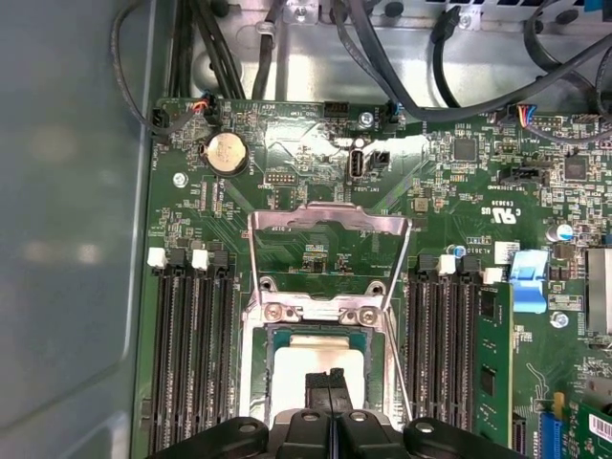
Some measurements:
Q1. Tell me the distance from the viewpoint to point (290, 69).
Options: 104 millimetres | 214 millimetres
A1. 214 millimetres

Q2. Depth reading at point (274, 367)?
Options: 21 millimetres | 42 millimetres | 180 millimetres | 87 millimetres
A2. 180 millimetres

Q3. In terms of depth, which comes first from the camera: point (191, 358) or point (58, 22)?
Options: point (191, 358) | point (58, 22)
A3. point (58, 22)

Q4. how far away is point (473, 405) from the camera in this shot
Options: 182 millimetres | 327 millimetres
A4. 182 millimetres

